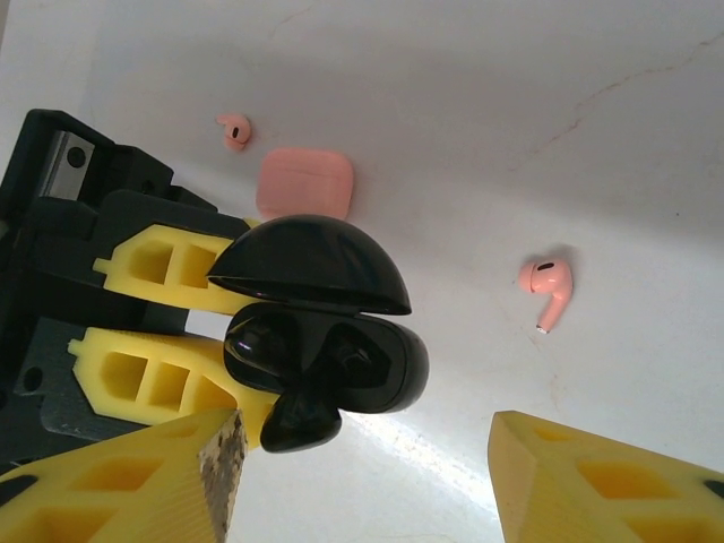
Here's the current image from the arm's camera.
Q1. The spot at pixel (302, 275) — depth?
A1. roughly 8.1 cm

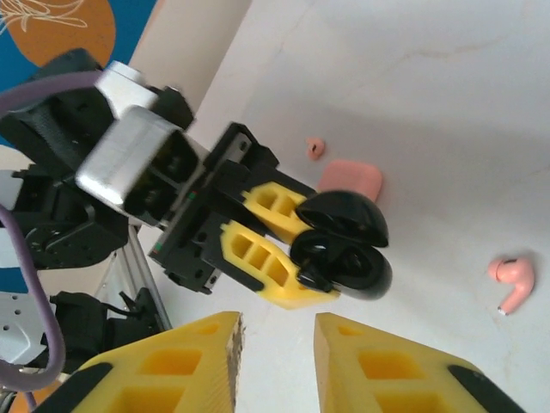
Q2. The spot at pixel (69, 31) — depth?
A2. roughly 54.8 cm

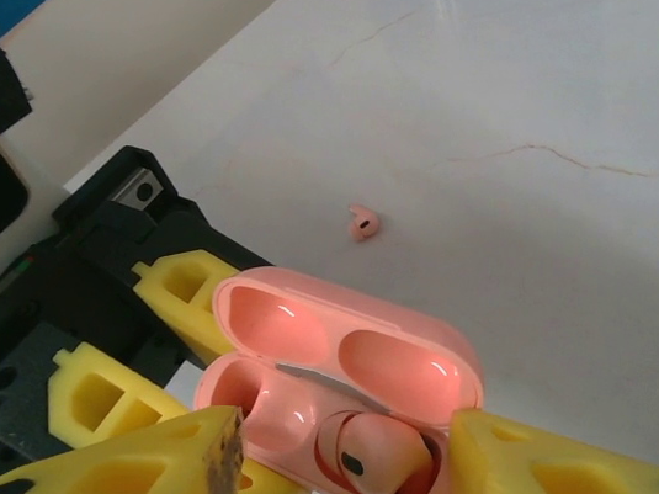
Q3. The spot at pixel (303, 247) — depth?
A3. roughly 34.3 cm

